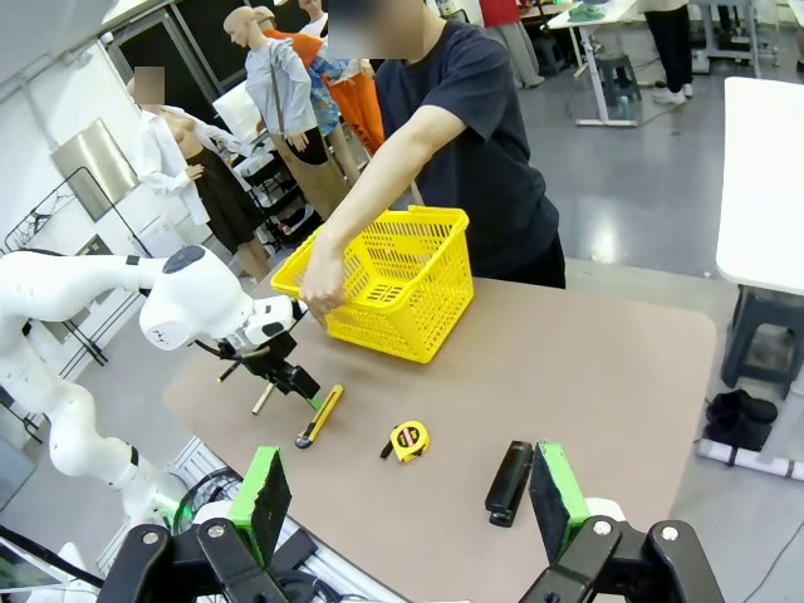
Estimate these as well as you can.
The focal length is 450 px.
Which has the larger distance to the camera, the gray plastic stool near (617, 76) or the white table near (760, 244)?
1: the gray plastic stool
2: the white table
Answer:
1: the gray plastic stool
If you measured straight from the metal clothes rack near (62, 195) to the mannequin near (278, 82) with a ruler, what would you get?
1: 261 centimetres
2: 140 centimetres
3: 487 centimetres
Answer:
1: 261 centimetres
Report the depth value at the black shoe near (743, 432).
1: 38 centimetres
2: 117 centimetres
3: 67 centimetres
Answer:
2: 117 centimetres
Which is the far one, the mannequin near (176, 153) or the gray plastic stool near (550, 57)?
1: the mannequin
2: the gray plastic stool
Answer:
2: the gray plastic stool
